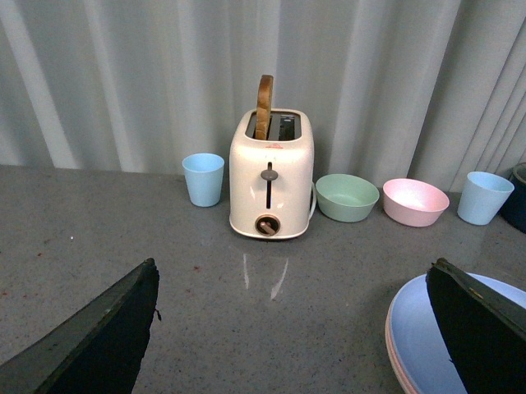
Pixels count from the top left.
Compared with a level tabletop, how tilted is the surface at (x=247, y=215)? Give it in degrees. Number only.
89

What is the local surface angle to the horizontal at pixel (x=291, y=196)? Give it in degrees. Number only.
89

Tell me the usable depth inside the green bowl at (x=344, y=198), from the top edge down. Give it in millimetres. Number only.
39

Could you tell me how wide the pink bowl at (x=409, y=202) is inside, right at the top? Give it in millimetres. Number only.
102

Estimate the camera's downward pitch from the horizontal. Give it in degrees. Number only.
31

